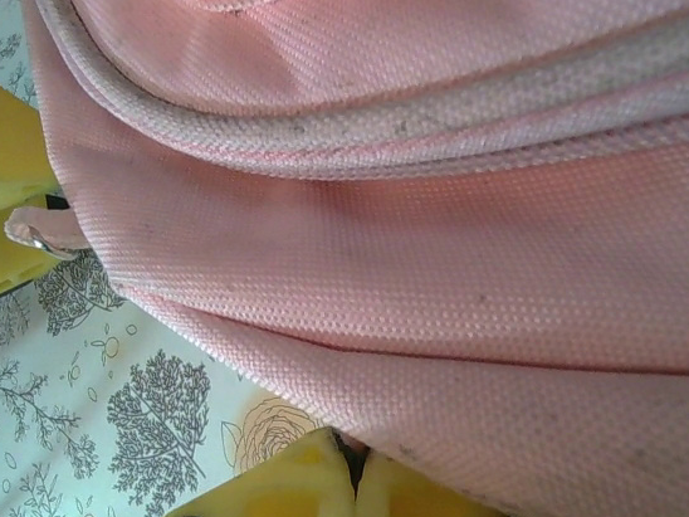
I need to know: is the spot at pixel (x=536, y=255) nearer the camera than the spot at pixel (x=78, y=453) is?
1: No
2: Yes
2
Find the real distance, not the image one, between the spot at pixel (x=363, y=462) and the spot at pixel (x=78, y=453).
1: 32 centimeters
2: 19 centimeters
2
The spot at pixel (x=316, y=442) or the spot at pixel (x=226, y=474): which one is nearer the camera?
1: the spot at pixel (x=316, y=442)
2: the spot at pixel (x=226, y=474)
1
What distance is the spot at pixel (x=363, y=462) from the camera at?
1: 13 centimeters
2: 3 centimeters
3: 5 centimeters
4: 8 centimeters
4
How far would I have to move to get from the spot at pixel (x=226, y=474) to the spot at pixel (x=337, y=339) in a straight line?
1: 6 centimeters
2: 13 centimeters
2
